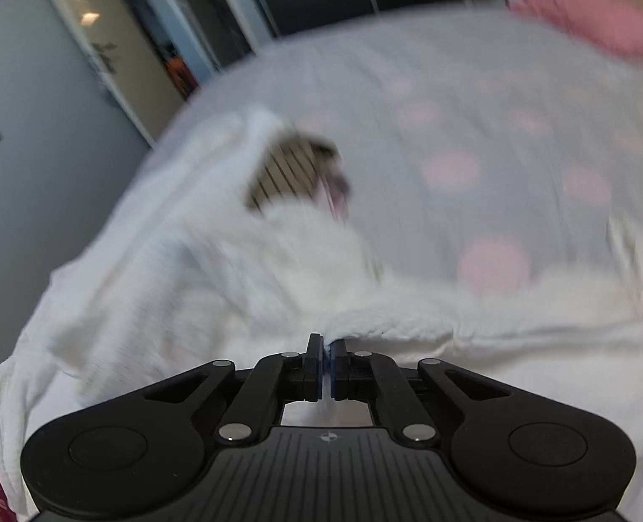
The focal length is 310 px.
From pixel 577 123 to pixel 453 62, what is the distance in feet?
1.11

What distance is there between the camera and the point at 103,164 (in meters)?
1.38

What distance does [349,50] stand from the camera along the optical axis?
0.79 m

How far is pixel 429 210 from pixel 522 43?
28.77 inches

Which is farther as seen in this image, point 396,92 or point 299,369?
point 396,92

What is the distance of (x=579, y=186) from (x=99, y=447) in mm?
431

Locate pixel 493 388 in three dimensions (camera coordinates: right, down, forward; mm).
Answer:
(49, 36, 74)

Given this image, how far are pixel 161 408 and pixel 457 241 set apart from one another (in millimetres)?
284

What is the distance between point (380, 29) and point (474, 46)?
0.46 meters

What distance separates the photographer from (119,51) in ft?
4.51

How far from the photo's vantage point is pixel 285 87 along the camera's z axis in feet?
2.39

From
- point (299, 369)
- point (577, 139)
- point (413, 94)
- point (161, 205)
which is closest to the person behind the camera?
point (299, 369)

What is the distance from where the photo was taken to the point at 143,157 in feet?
5.51

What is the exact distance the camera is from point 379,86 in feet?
1.81

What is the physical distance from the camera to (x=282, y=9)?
5.640 ft

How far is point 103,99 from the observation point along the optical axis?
1.35m

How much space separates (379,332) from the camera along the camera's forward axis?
13.9 cm

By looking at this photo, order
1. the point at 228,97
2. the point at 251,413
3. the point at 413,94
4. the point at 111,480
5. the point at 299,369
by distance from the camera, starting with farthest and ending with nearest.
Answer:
the point at 228,97
the point at 413,94
the point at 299,369
the point at 251,413
the point at 111,480

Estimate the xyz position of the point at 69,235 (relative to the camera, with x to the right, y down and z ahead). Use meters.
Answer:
(-1.206, -0.129, 1.136)

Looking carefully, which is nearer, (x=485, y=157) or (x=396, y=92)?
(x=485, y=157)

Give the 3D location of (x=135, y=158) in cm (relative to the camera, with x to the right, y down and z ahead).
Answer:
(-114.5, -63.2, 161.8)

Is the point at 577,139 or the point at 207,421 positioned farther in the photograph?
the point at 577,139

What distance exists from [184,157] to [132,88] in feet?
6.24
